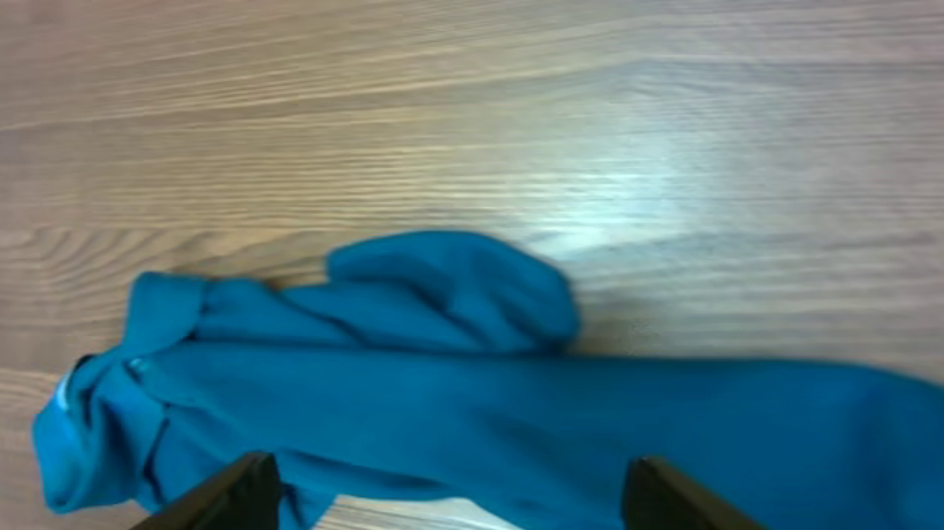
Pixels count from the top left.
What's the left-right separation from the fingertips to the blue cloth at x=391, y=374? Measure in centimetres.
3.6 cm left, more or less.
Give the along-axis distance from the fingertip plane to the blue cloth at x=391, y=374. Measure in centimetres.
19.4 cm along the approach axis.
